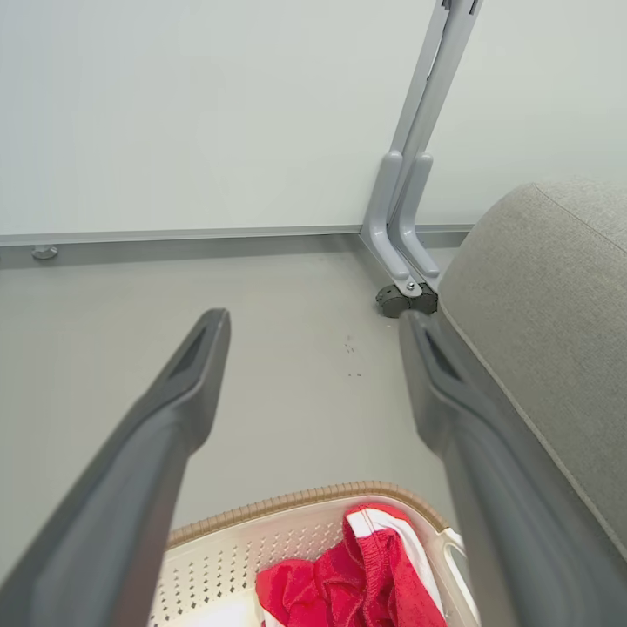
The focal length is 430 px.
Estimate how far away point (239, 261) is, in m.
0.814
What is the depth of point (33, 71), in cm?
50.6
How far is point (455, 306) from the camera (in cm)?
61.3
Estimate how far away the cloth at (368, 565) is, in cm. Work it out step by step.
Real size: about 13.9 cm
Opposite edges: (277, 565), (428, 565)
Size in pixels = 428 - 277 = 151 px
Distance = focal length * real size / size in pixels = 430 * 13.9 / 151 = 39.6 cm
